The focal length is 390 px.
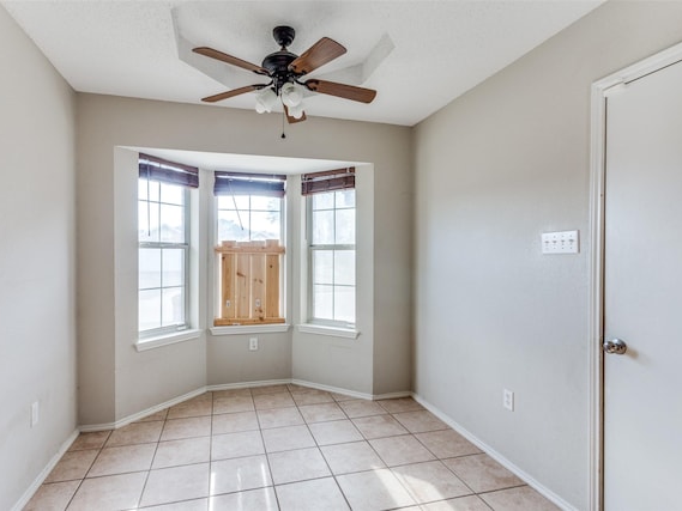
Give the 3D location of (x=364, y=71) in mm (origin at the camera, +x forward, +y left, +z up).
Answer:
(2500, -154, 1194)

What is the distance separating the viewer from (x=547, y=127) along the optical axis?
6.84ft

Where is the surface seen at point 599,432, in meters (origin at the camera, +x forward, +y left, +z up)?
(1.80, -1.19, -0.82)

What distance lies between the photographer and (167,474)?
2.20m

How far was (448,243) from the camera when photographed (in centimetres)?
296

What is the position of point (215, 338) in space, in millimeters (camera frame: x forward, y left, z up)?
(3563, 1172, -769)

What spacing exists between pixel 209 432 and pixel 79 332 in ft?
3.81

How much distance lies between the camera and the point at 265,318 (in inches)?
147

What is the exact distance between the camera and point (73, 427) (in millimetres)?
2631

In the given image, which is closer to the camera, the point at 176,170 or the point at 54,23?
the point at 54,23

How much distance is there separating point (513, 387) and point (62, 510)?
2495 mm

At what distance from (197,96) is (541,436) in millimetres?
3094

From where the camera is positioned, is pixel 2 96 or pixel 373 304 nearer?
pixel 2 96

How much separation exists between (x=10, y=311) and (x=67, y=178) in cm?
109

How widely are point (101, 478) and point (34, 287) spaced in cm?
114

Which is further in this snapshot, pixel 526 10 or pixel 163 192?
pixel 163 192

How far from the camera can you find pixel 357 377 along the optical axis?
3454 millimetres

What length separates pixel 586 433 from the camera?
1.86 metres

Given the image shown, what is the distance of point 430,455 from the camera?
2462mm

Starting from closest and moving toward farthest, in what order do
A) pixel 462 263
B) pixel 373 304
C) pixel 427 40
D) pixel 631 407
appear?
1. pixel 631 407
2. pixel 427 40
3. pixel 462 263
4. pixel 373 304

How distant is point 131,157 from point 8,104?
1079mm

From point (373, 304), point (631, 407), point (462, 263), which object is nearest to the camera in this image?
point (631, 407)

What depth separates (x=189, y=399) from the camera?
332 cm
